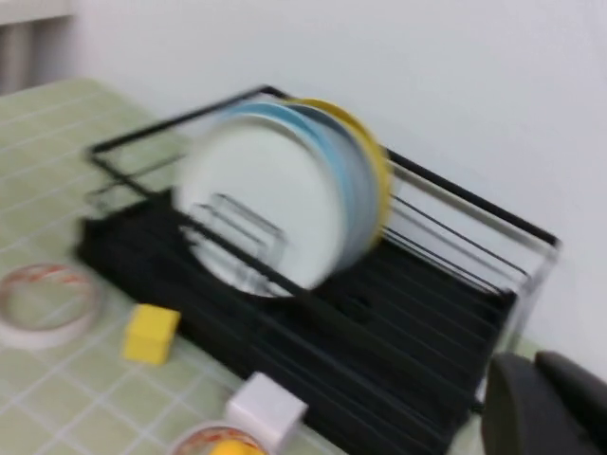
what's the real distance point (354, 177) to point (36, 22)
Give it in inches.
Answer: 28.7 in
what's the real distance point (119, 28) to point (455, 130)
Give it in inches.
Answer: 21.5 in
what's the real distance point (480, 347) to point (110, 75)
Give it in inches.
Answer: 27.9 in
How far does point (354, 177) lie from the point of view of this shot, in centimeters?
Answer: 56.6 cm
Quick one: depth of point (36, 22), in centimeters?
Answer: 99.1 cm
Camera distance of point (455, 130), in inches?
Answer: 26.9 in
